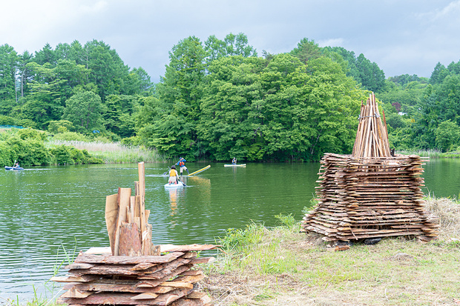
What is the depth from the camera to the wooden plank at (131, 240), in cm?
384.0
